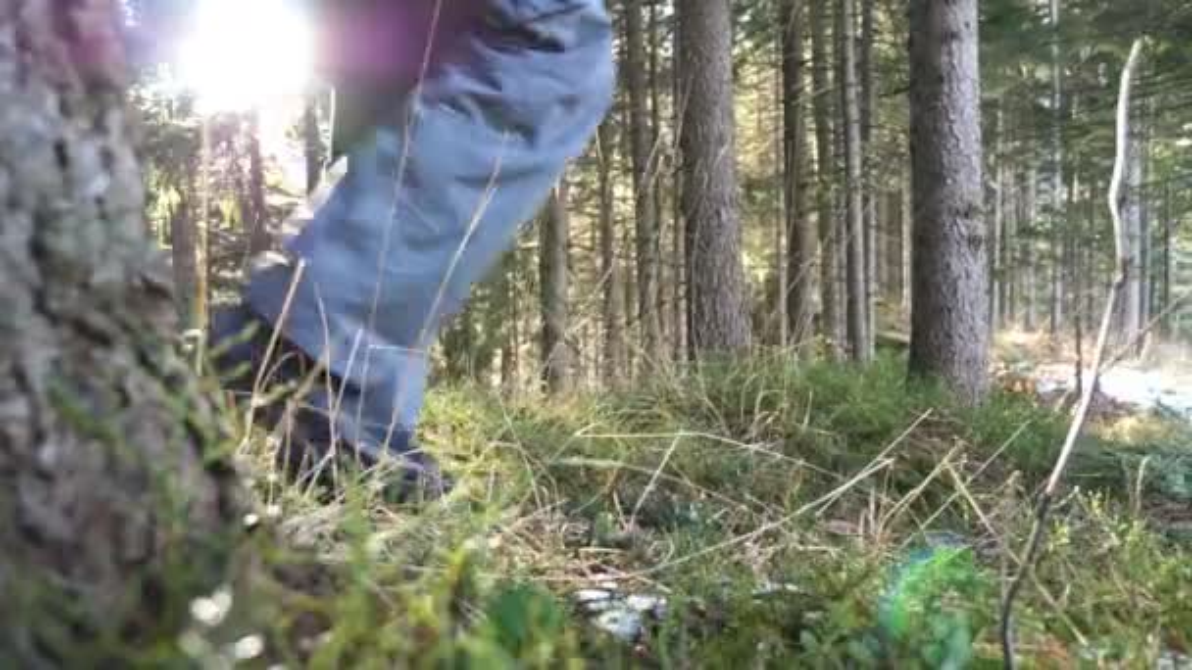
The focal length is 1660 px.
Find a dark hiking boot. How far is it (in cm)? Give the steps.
Location: (308, 410)
Edge pixels: (210, 330), (436, 498)
Size in pixels = √((436 − 210)² + (498 − 330)²) = 282 px
Actual size ≈ 28.0 cm
Distance = focal length × actual size ÷ size in pixels = 1660 × 28.0 ÷ 282 = 164.8 cm
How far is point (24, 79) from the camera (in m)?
1.341
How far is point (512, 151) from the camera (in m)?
1.712
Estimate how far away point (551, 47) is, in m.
1.705
